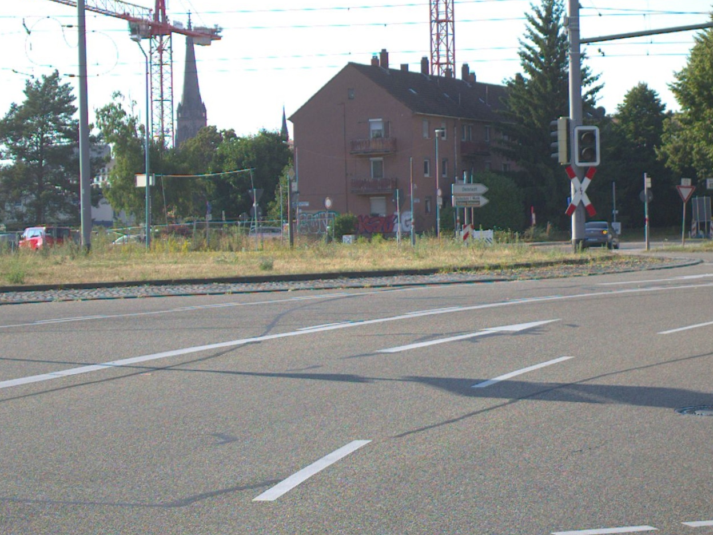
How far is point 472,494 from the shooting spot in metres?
10.5

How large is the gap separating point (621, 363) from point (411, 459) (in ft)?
23.3

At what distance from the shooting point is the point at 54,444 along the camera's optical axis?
12.9m

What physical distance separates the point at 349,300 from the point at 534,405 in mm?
14146

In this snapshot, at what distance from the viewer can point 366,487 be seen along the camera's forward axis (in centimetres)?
1070

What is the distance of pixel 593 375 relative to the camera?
17.5 metres

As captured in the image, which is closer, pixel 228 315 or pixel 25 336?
pixel 25 336

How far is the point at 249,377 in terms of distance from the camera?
17622mm

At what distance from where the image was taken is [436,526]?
9486 millimetres

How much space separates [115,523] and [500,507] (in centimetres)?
199

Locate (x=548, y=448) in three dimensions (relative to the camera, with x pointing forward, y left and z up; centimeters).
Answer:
(1236, -121, -114)

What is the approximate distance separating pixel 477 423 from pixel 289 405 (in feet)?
5.95

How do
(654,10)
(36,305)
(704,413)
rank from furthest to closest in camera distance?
(654,10) → (36,305) → (704,413)

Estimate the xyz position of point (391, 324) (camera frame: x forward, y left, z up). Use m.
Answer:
(24.15, -0.44, -0.70)

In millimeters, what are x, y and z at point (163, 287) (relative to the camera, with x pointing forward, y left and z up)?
(31979, 3143, -321)

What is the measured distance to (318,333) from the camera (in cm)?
2282

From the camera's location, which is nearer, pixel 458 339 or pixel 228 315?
pixel 458 339

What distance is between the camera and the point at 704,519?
9.56m

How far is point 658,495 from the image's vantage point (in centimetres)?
1040

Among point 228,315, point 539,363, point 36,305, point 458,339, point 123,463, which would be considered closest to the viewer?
point 123,463

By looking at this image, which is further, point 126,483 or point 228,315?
point 228,315

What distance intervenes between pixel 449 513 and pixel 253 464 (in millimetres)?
2208

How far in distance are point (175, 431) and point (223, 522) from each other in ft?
12.6
